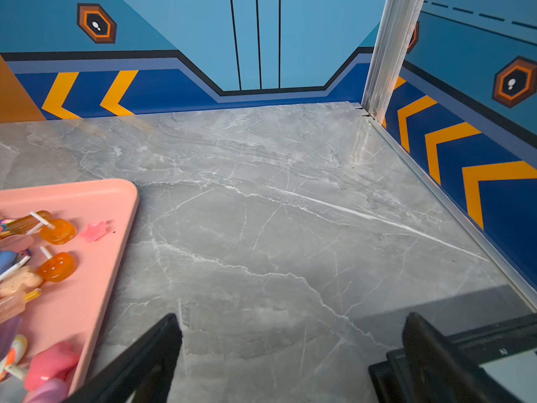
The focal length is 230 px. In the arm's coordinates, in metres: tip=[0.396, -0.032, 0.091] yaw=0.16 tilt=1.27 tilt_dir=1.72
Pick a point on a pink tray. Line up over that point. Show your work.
Pink tray: pixel (64, 315)
Going straight down, the gripper lands at: (288, 371)
Gap right in the image ≈ -0.164 m
Gap up in the image ≈ 0.028 m
Image right, in the arm's axes = (cos(yaw), sin(yaw)) = (cos(0.16), sin(0.16)) = (0.987, 0.159)
Image up, in the arm's axes = (-sin(yaw), cos(yaw)) = (-0.159, 0.987)
Move = gap right × image right + gap up × image up = -0.164 × (0.987, 0.159) + 0.028 × (-0.159, 0.987) = (-0.166, 0.002) m
New position = tip + move = (0.396, -0.032) + (-0.166, 0.002) = (0.230, -0.030) m
Length of the move = √((-0.166)² + 0.002²) = 0.166 m
Lined up to begin with (within 0.02 m)? 0.166 ≥ 0.02, so no
